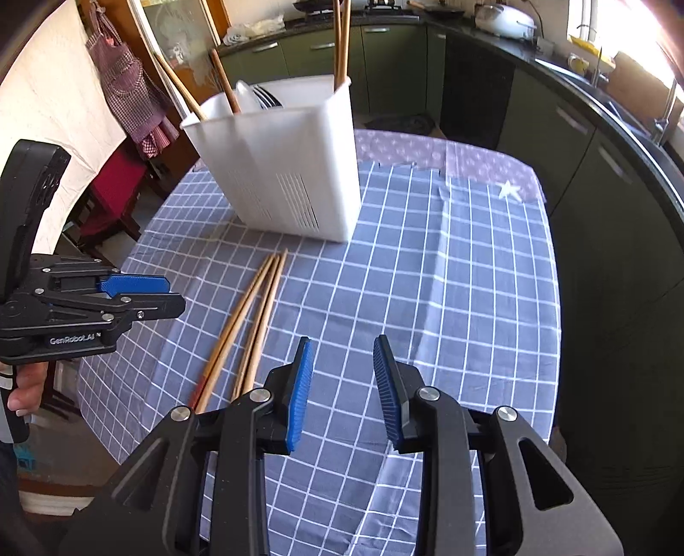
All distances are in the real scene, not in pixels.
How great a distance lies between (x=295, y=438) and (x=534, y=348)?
233 mm

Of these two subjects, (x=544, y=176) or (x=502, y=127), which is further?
(x=502, y=127)

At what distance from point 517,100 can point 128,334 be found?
116.8cm

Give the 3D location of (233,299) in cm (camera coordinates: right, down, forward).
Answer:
(-11.3, 1.8, 26.3)

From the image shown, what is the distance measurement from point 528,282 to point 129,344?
0.48 m

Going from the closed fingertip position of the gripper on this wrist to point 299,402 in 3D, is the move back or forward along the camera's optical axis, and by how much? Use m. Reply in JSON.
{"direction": "back", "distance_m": 0.047}

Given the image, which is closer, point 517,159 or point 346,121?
point 346,121

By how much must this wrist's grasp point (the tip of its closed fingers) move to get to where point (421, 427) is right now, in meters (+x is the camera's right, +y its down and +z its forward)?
(0.024, 0.008, -0.060)

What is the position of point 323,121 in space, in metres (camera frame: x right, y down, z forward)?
(-0.010, -0.104, 0.147)

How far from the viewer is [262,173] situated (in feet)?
0.67

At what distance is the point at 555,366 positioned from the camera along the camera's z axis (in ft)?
0.59

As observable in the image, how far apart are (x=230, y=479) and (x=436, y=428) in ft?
0.18

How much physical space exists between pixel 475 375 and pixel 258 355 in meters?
0.19

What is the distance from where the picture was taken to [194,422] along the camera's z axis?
6.2 centimetres

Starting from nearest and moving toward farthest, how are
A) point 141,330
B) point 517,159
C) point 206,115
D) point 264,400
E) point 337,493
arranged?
1. point 264,400
2. point 337,493
3. point 206,115
4. point 141,330
5. point 517,159

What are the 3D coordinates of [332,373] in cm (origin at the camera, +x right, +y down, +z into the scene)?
(-0.6, 7.8, 21.5)

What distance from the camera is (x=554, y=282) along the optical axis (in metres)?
0.22

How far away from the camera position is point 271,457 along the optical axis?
7.30 inches

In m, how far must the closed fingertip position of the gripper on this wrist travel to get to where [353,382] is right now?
0.09

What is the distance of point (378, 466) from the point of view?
173mm

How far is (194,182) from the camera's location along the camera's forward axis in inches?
15.23

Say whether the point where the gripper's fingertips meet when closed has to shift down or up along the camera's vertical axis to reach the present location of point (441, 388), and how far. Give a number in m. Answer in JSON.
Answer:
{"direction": "down", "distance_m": 0.052}

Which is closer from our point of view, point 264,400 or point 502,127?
point 264,400

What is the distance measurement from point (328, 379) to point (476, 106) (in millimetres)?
1258

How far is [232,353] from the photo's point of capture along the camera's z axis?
0.773ft

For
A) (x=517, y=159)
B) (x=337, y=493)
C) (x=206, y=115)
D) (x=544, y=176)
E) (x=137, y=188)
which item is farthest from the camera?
(x=137, y=188)

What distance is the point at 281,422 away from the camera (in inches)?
2.77
